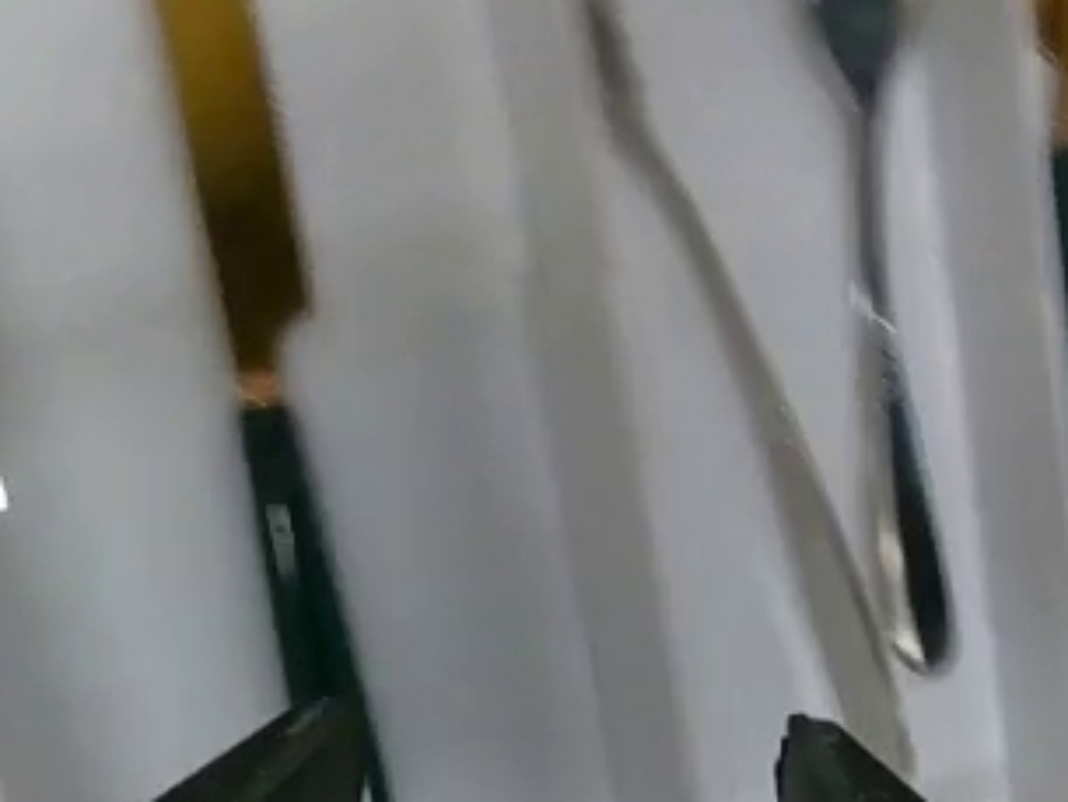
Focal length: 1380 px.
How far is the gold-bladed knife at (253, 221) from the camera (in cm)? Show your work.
Real span: about 1.4 cm
Opposite edges: (207, 231), (293, 214)
Span in the image = sqrt((293 - 207)^2 + (231 - 214)^2) = 88 px
Distance = focal length * real span / span in the image = 1380 * 1.4 / 88 = 22.0 cm
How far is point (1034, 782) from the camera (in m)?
0.28
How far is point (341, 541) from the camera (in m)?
0.24
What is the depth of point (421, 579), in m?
0.24
